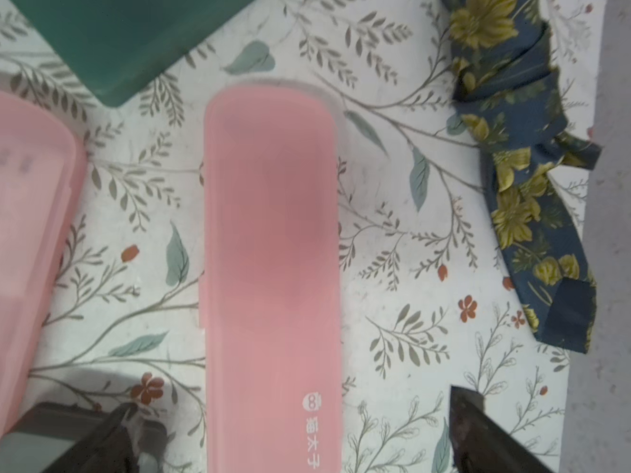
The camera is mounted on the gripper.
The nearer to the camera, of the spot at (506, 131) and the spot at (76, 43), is the spot at (76, 43).
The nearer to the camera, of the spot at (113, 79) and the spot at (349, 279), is the spot at (113, 79).
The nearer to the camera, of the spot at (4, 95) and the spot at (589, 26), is the spot at (4, 95).
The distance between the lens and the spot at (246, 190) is 183 millimeters.
